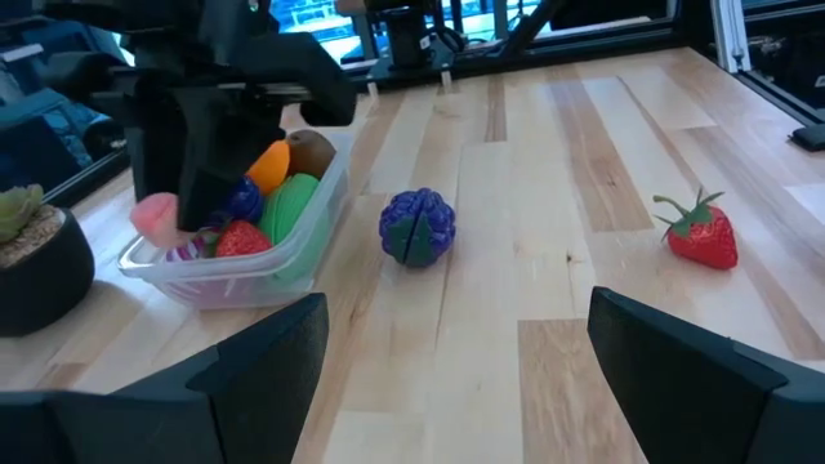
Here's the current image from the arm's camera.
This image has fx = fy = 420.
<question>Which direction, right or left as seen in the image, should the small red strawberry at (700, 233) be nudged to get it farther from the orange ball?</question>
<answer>right</answer>
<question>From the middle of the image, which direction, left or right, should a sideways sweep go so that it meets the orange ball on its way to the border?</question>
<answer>left</answer>
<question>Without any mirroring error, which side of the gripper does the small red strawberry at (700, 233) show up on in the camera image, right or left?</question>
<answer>right</answer>
